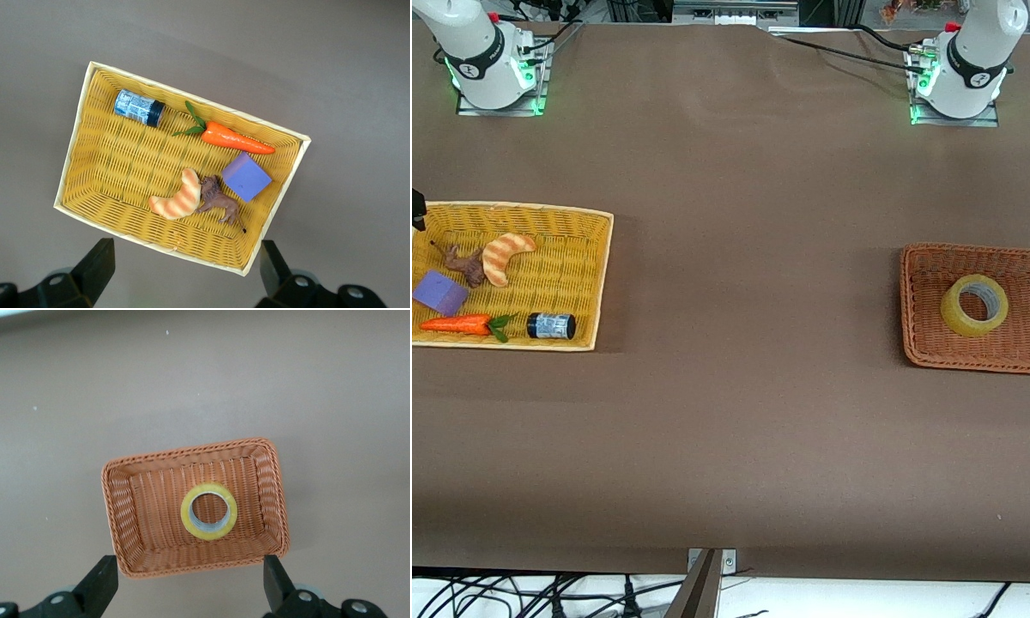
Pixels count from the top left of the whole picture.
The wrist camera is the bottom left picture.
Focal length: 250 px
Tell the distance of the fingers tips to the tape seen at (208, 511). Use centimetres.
37.7 cm
